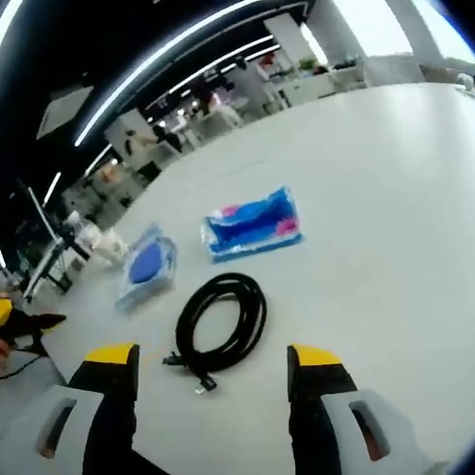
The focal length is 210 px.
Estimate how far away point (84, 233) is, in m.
0.46
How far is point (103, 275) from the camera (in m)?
0.52
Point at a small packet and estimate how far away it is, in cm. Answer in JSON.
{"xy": [254, 224], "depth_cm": 27.2}
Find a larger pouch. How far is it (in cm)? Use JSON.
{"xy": [146, 265], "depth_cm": 37.1}
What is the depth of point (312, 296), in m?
0.17
